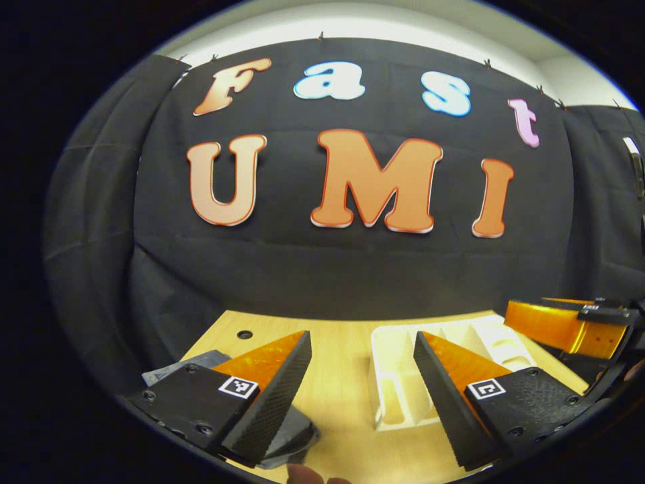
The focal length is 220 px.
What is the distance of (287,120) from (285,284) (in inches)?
23.55

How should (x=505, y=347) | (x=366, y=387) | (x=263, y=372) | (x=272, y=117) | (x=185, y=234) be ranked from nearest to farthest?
(x=263, y=372) → (x=505, y=347) → (x=366, y=387) → (x=272, y=117) → (x=185, y=234)

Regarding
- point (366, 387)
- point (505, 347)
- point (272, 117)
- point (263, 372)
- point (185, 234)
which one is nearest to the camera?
point (263, 372)

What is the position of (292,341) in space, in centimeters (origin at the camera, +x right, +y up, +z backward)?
(-2.3, -7.5, -12.9)

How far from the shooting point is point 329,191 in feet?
1.96

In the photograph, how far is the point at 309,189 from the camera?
0.61m

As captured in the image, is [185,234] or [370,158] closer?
[370,158]

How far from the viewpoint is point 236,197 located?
2.063 feet

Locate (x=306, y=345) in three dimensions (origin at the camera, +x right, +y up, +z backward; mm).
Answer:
(-14, -81, -135)

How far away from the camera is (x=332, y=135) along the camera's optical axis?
21.44 inches

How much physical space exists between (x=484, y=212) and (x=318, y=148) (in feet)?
1.92

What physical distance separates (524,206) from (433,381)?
86.1 cm

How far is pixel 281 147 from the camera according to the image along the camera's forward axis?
0.57 metres

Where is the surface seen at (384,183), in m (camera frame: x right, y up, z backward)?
(0.172, 0.191, -0.575)

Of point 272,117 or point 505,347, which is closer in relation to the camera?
point 505,347

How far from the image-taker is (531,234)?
559 mm

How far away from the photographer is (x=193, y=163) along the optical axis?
0.60 metres

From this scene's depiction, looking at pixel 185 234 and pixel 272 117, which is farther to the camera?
pixel 185 234

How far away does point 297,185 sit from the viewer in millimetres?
605

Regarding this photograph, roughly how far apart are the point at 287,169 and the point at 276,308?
550 millimetres

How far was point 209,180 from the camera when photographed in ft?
2.04

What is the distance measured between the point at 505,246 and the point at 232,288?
1.05 m

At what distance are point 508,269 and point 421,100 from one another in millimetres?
795
